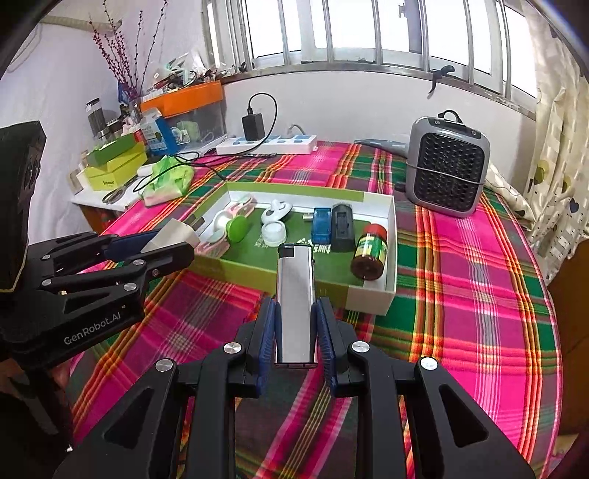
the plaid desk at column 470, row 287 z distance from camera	18.4 centimetres
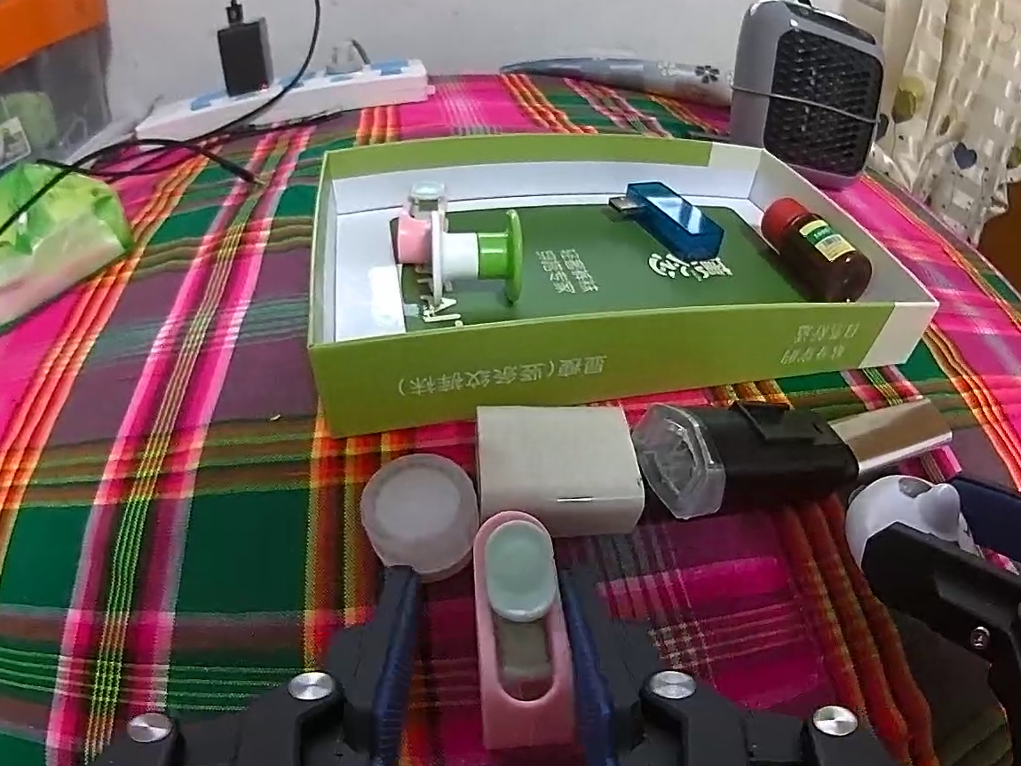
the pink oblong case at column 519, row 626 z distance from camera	10.3 centimetres
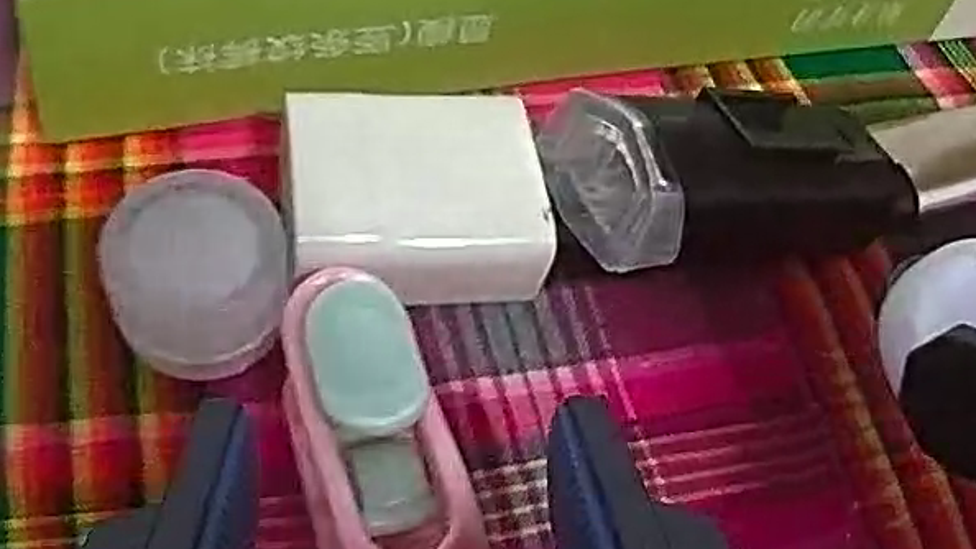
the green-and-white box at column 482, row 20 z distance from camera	17.4 centimetres
